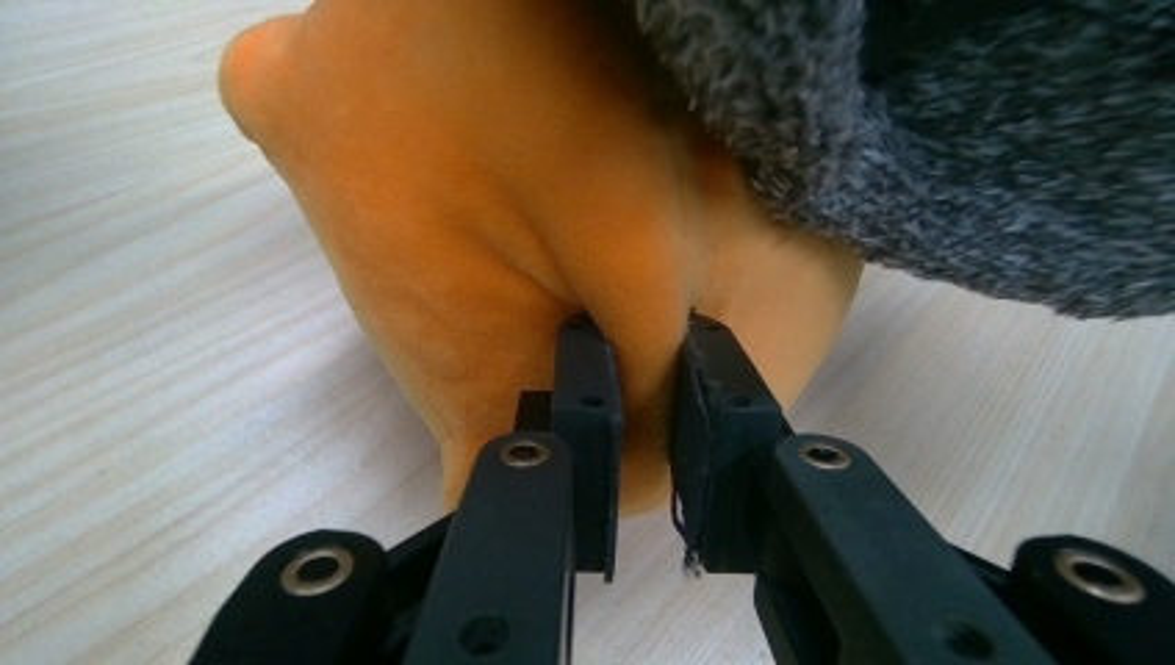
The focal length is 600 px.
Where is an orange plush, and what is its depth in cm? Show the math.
Position in the image: (519, 200)
Opposite edges: (359, 319), (697, 130)
Size in pixels = √((697 − 359)² + (319 − 130)²) = 387 px
Actual size ≈ 6.8 cm
Distance from the camera = focal length × actual size / size in pixels = 600 × 6.8 / 387 = 10.5 cm
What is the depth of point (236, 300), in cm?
16.6
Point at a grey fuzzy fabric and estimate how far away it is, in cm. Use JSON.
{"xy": [982, 167], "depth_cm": 9.8}
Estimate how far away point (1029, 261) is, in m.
0.105
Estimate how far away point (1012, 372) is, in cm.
21.7
